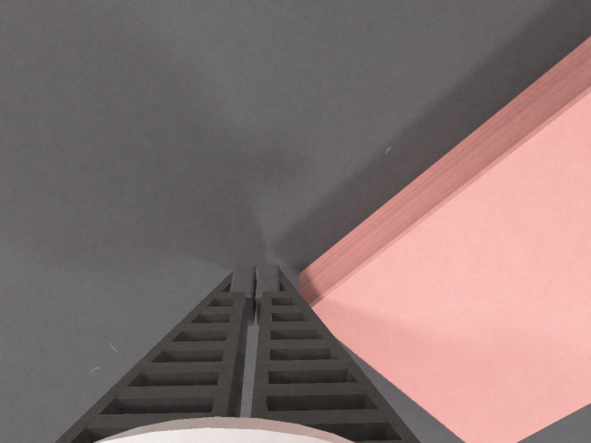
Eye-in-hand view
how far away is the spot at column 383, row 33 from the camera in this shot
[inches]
Its depth is about 4.3 inches.

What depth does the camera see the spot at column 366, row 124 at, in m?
I'd estimate 0.119 meters.

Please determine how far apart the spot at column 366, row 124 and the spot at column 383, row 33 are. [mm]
23 millimeters

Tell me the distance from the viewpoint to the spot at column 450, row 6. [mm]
About 106 millimeters.

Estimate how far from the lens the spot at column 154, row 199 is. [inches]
It's 5.0 inches away.

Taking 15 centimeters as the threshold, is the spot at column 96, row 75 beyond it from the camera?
no

